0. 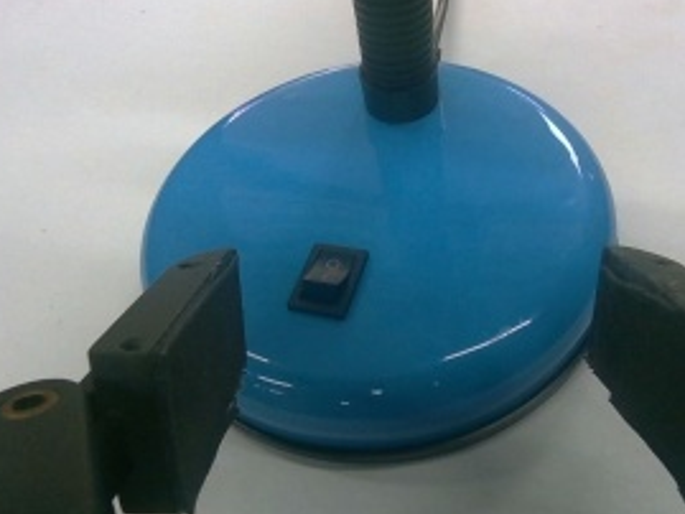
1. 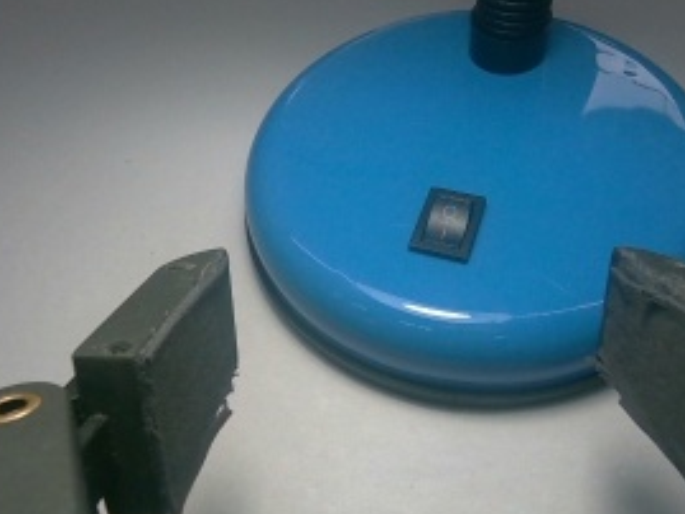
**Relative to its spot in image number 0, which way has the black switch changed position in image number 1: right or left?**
right

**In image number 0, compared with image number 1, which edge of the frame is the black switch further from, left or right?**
right

